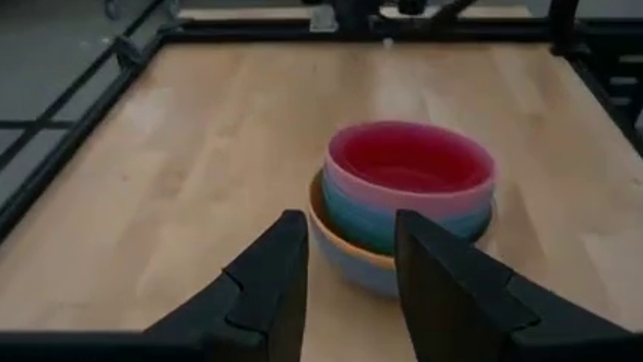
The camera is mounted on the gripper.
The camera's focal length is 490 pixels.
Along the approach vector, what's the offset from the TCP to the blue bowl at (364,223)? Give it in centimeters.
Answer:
about 24.4 cm
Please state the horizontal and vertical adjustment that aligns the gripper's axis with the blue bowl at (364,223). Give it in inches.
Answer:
right: 1.2 in; down: 5.2 in
